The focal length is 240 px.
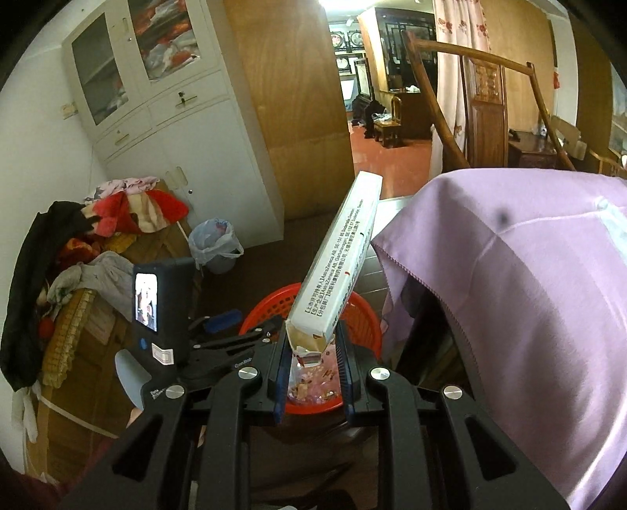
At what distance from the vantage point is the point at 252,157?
102.0 cm

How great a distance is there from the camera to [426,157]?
224.6 cm

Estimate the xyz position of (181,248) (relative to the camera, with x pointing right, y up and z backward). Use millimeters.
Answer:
(-667, 95, -1074)

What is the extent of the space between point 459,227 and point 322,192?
4.892 ft

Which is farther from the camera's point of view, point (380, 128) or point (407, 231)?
point (380, 128)

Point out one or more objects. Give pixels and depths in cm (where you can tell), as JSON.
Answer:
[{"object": "basket", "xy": [363, 316], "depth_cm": 35.5}, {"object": "purple cloth", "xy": [529, 306]}, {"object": "long white carton", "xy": [339, 263], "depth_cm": 11.7}]

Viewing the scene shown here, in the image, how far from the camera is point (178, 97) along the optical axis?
72.3 centimetres

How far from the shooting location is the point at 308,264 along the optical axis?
124.7 cm

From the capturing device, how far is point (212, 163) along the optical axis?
39.41 inches

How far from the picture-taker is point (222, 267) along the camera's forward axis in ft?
4.078

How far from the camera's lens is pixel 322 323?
97 millimetres

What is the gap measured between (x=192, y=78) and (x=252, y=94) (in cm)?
46.6

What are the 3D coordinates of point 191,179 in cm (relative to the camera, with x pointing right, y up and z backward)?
(-61.7, 43.6, -103.2)

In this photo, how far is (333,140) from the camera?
4.389ft

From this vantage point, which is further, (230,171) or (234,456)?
(230,171)

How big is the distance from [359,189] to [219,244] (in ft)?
3.545

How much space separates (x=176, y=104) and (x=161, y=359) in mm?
1102

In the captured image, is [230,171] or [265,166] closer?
[230,171]
